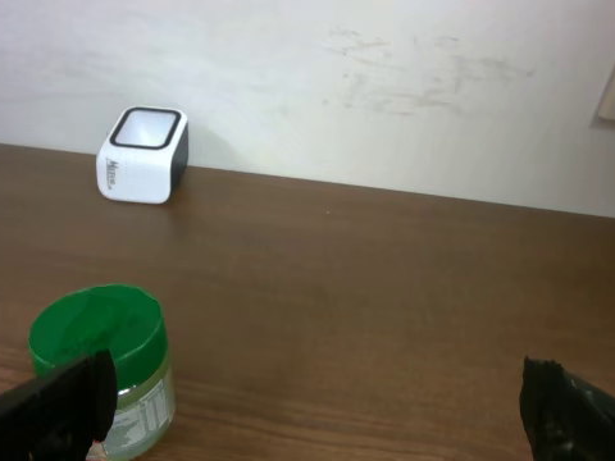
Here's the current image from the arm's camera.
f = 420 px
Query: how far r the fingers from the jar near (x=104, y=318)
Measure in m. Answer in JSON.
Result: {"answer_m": 0.17}
